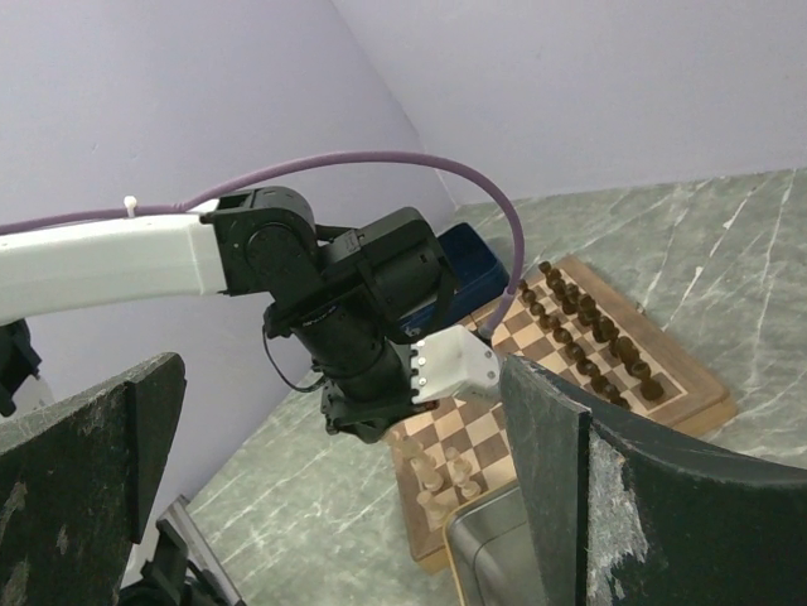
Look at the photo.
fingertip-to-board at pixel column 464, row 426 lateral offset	right 4.3in
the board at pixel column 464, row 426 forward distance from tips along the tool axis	7.0in
